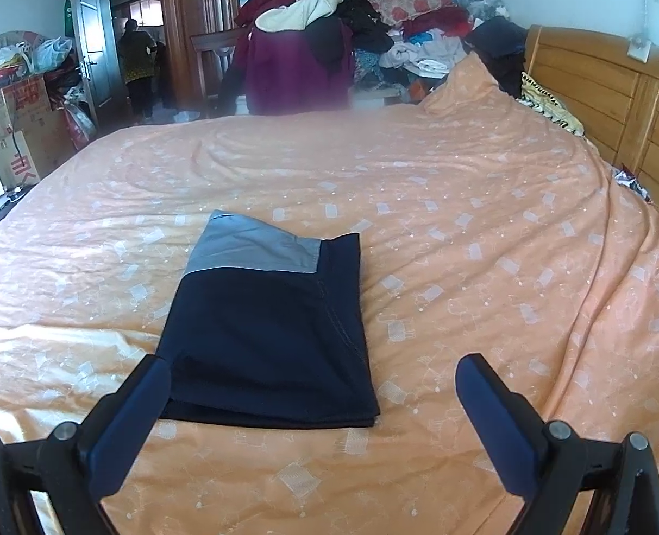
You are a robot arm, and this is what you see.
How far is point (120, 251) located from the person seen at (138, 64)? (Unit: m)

Around 2.955 m.

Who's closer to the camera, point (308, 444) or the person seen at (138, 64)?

Point (308, 444).

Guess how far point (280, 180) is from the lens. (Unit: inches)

Around 30.9 in.

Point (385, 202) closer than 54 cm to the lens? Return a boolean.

False

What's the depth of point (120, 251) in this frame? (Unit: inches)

Around 22.8 in.

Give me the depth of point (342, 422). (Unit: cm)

Around 32.7 cm.

